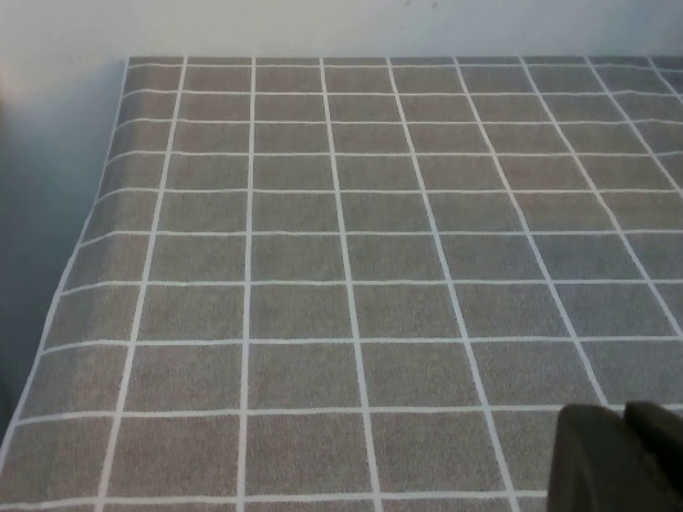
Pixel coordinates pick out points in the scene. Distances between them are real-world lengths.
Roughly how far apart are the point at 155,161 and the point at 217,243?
0.090 m

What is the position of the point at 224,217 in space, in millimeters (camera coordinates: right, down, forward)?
(-65, -21, 426)

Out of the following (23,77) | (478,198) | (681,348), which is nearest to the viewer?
(681,348)

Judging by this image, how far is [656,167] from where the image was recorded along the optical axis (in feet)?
1.598

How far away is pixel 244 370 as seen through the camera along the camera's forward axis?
0.339 metres

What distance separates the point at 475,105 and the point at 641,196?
13.2cm

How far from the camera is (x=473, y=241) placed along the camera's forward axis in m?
0.421

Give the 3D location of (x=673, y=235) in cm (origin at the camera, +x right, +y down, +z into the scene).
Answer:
(18.1, -1.1, 43.4)

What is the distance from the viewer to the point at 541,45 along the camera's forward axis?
60.6cm

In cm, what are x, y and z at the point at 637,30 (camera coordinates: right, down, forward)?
(22.5, -17.3, 60.8)

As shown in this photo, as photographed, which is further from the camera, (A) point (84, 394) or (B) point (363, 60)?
(B) point (363, 60)

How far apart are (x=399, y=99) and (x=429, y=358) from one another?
9.70 inches

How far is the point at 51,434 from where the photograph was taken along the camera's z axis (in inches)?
12.01

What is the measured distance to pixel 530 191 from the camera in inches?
18.12

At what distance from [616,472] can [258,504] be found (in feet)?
0.713

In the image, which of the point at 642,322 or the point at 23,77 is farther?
the point at 23,77

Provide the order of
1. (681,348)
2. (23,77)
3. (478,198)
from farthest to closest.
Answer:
1. (23,77)
2. (478,198)
3. (681,348)

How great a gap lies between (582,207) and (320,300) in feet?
0.562

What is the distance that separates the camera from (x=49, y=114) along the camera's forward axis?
1.941ft

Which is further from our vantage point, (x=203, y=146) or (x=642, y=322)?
(x=203, y=146)

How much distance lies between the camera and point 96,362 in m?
0.337

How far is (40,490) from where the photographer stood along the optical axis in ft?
0.935

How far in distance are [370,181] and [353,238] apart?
0.056 metres
